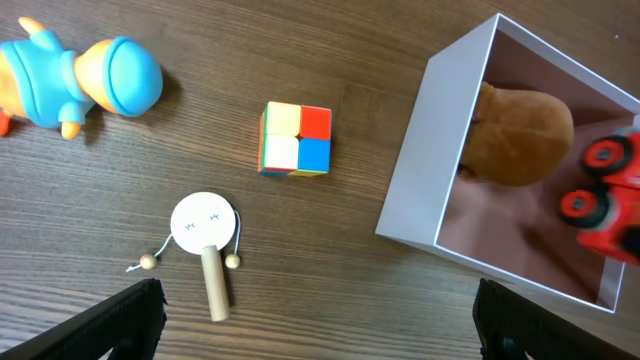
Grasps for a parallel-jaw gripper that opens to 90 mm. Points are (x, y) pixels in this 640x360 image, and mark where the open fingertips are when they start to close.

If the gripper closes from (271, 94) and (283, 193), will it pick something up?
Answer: Yes

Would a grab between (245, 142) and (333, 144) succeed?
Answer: Yes

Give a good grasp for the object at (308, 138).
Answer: [[248, 141], [331, 147]]

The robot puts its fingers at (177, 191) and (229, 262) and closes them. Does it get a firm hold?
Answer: No

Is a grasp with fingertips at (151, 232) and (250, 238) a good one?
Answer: Yes

